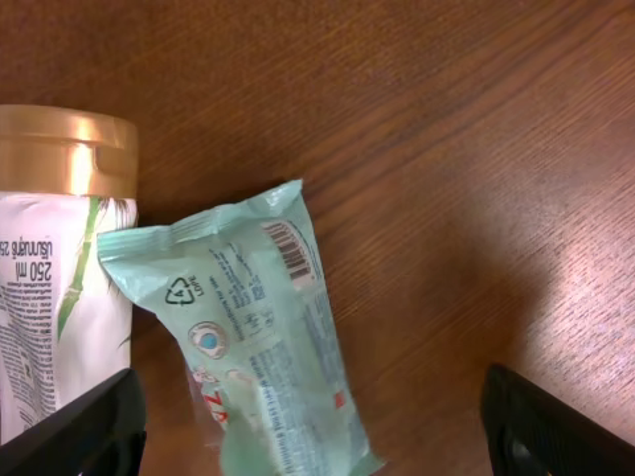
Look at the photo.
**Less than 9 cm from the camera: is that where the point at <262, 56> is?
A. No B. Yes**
A.

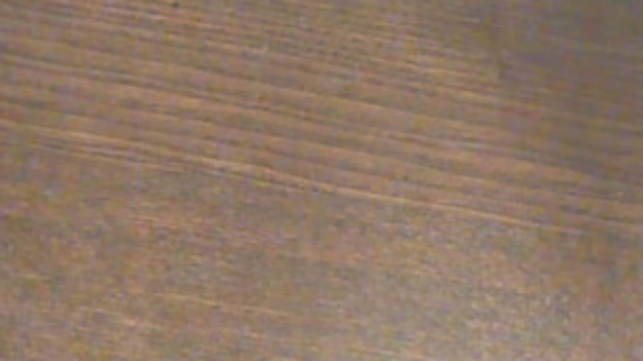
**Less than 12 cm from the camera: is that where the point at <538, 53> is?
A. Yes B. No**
B.

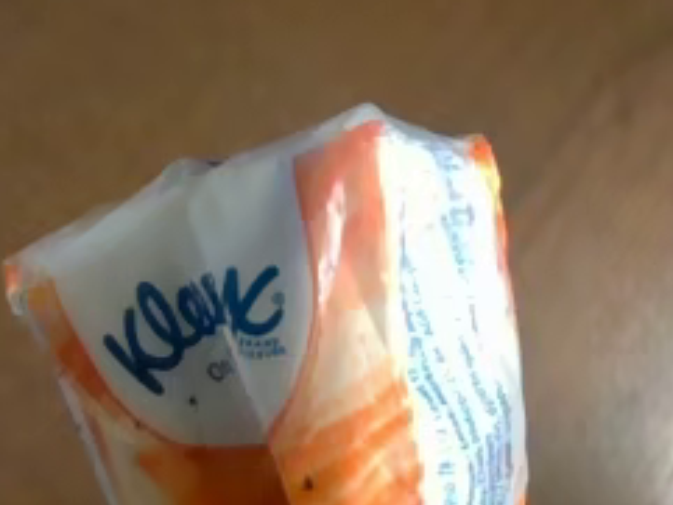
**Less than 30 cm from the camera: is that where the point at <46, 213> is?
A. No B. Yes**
B.

